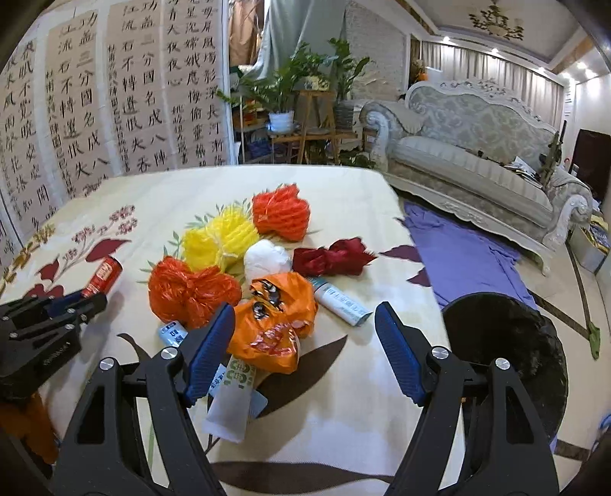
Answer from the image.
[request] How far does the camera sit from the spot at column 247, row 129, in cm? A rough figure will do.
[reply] 135 cm or so.
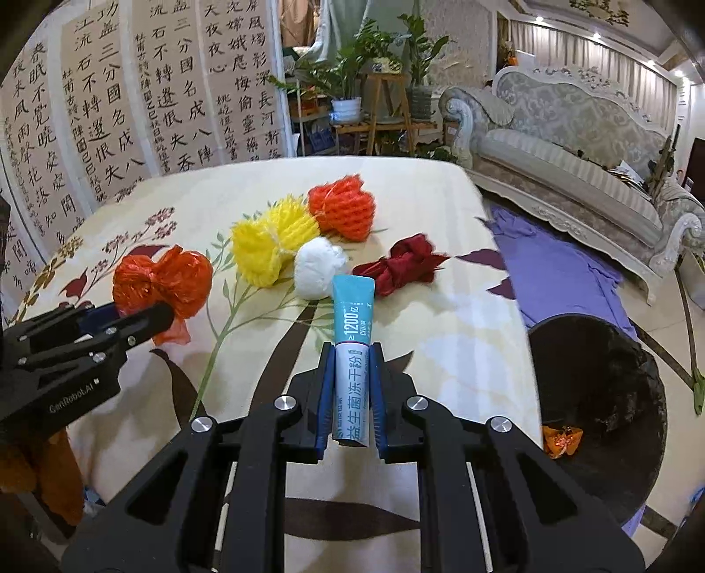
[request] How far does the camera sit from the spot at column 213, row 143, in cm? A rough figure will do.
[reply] 90 cm or so.
